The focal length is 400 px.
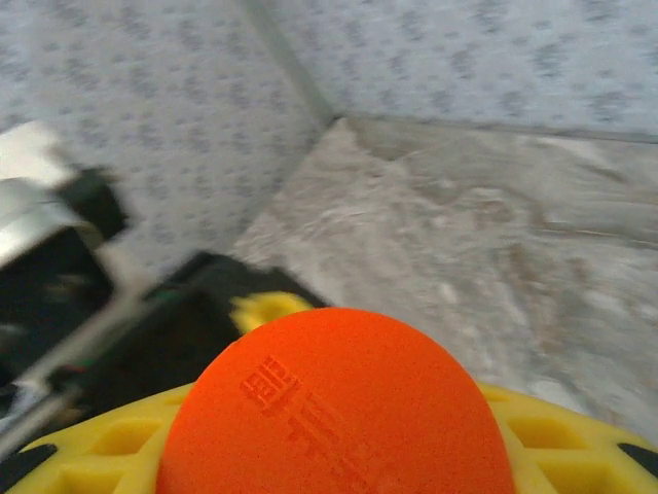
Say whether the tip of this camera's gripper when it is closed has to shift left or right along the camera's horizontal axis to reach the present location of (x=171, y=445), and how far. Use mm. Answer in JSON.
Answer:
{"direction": "left", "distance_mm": 25}

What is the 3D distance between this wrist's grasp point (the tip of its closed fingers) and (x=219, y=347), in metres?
0.079

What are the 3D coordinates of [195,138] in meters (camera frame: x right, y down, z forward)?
(-0.248, -0.201, 0.737)

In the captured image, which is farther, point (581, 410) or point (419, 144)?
point (419, 144)

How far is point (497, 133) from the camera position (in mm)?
581

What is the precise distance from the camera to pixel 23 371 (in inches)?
4.20

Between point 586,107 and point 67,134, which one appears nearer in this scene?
point 586,107

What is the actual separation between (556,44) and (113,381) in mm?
523

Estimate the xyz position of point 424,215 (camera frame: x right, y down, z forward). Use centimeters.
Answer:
(13.1, -4.5, 56.3)

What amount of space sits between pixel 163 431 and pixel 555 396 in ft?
1.258

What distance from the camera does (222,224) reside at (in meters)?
0.820

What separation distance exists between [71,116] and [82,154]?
0.191 feet

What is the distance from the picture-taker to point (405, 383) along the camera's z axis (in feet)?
0.205

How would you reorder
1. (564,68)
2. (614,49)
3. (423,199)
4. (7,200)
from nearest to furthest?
(7,200), (614,49), (564,68), (423,199)

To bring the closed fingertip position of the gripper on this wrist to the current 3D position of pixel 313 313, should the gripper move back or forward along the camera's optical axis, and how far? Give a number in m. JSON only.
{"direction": "back", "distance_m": 0.021}

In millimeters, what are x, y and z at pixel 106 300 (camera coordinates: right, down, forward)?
(-66, 16, 118)

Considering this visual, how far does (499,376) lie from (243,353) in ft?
1.266

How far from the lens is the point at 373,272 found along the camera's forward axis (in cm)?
55.2

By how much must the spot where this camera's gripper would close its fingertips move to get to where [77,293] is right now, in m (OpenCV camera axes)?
(-0.069, -0.023, 0.014)

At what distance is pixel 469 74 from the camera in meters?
0.554

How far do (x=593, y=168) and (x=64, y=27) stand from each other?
29.04 inches

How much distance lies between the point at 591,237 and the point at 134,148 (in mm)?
680

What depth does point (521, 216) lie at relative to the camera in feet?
1.576

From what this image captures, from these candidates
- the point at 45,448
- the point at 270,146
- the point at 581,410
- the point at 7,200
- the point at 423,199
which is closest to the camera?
the point at 45,448

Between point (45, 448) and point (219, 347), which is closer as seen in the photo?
point (45, 448)

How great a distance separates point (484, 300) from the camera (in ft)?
1.458

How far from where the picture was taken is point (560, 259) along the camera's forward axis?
42.5 cm
